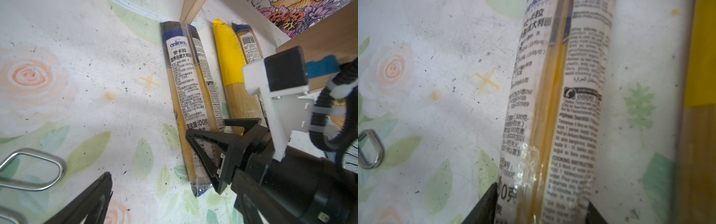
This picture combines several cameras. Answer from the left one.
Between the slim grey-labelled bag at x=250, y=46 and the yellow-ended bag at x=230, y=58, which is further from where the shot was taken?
slim grey-labelled bag

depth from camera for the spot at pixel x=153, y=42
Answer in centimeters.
22.8

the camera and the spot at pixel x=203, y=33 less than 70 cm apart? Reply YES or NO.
YES

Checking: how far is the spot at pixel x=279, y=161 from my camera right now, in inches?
4.6

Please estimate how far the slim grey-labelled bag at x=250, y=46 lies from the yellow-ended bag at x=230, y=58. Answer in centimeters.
10.1

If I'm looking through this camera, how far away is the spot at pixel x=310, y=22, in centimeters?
54.1

